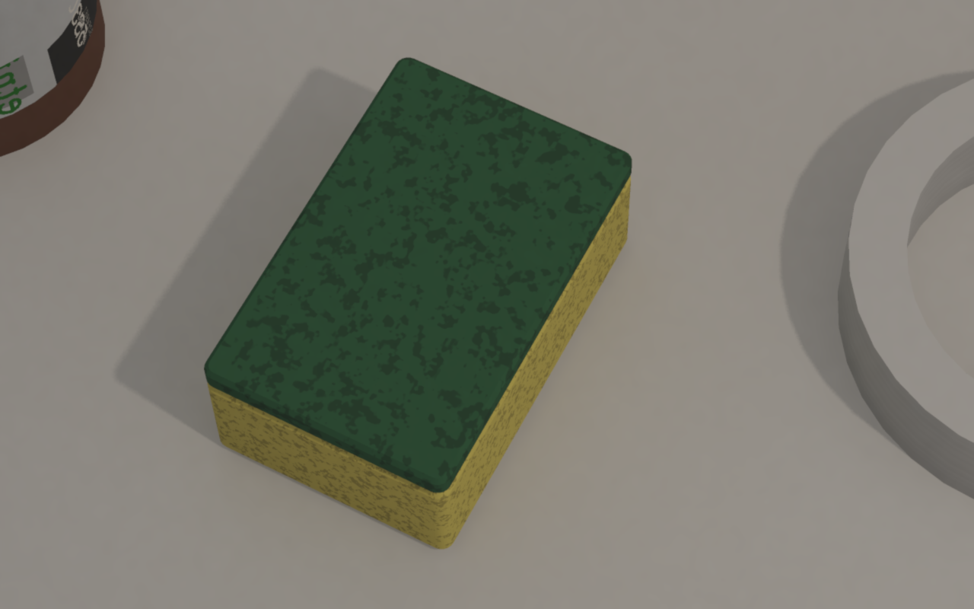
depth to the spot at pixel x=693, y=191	634 mm
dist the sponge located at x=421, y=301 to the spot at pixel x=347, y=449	35 mm
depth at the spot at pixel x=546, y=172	595 mm
